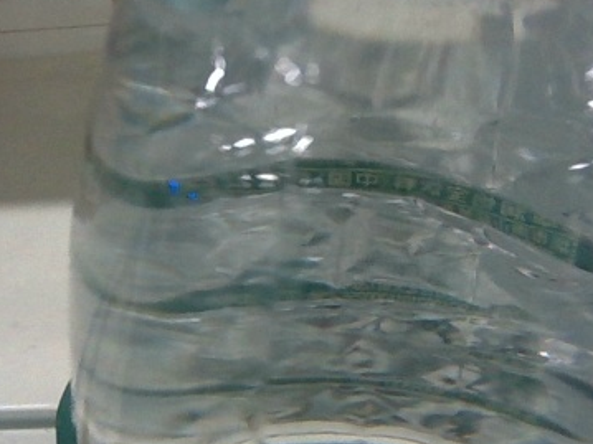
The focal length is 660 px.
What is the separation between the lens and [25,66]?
1.689 feet

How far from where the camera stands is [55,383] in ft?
0.893

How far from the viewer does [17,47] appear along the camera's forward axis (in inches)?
20.56

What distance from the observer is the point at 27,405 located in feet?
0.867
